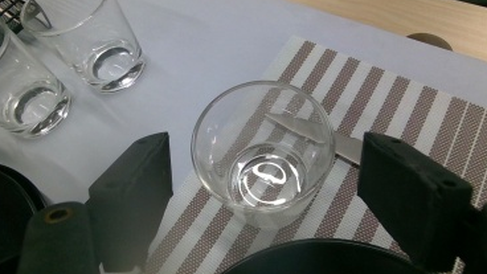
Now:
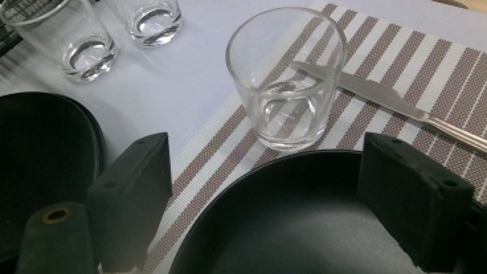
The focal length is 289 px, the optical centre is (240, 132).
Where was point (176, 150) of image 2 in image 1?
hidden
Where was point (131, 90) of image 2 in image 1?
[88, 149]
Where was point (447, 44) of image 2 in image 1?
[433, 92]
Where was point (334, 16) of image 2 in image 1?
[311, 57]
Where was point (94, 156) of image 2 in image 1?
hidden
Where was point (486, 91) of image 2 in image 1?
[476, 150]
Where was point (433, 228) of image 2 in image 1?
on the gripper
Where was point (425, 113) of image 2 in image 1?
hidden
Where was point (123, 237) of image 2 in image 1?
on the gripper
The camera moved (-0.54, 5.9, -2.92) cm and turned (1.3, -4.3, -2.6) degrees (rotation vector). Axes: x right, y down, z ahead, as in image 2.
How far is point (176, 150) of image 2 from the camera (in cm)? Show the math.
Match in image 1: hidden, so can't triangulate
Estimated depth ≈ 25.1 cm
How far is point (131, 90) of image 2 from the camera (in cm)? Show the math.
Match in image 1: (88, 149)
Lens distortion: small
With the camera's turn undone = (88, 149) rotated by (-1.3, 4.3, 2.6) degrees = (114, 149)
Parallax in y = 149 - 90 = 59 px
Pixels from centre = 149 - 132 = 17 px
Depth = (focal length * move down - pixels from centre * move ahead) / parallax = (289 * 5.9 - 17 * (-2.92)) / 59 = (1705.1 - (-49.64)) / 59 = 1754.74 / 59 = 29.7 cm
